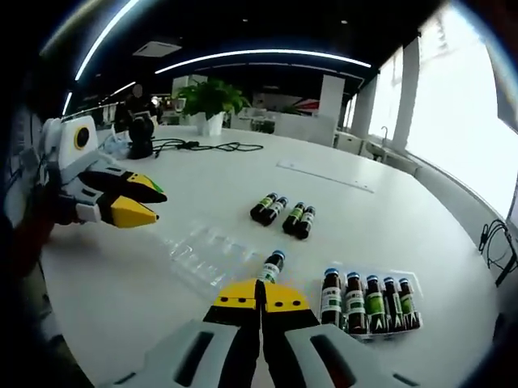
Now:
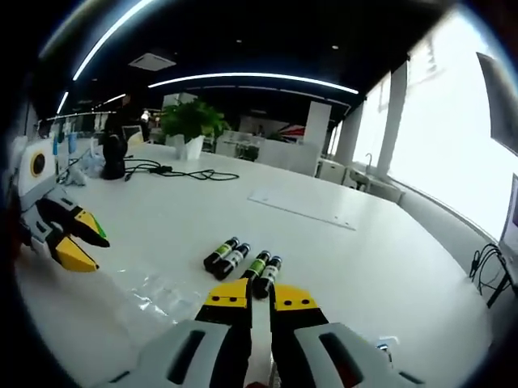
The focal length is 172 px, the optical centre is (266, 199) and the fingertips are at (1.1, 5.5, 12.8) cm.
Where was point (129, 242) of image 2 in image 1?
[175, 204]
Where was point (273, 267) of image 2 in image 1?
[310, 214]
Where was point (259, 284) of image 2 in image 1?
[300, 226]
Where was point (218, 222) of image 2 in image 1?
[252, 184]
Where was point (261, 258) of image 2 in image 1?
[299, 207]
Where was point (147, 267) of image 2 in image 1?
[197, 222]
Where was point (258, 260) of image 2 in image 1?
[297, 209]
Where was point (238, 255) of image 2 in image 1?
[279, 205]
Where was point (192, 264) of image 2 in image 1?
[239, 215]
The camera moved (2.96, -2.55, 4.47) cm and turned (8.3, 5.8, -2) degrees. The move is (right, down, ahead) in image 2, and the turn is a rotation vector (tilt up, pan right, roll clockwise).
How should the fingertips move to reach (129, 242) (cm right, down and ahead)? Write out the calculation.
Same point in image 1: (175, 204)
Lens distortion: too large to triangulate
Depth ≈ 19.4 cm
Right of the camera ≈ -20.7 cm
Down from the camera ≈ 6.4 cm
Offset = (right, down, depth) − fingertips = (-20.7, 6.4, 19.4) − (1.1, 5.5, 12.8) = (-21.8, 0.9, 6.6) cm
Is that point where the fingertips would close? no
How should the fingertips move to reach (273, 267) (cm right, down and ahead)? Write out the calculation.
Same point in image 1: (310, 214)
Lens distortion: too large to triangulate
Depth ≈ 20.5 cm
Right of the camera ≈ 1.0 cm
Down from the camera ≈ 8.6 cm
Offset = (right, down, depth) − fingertips = (1.0, 8.6, 20.5) − (1.1, 5.5, 12.8) = (-0.1, 3.1, 7.7) cm
Is that point where the fingertips would close? no
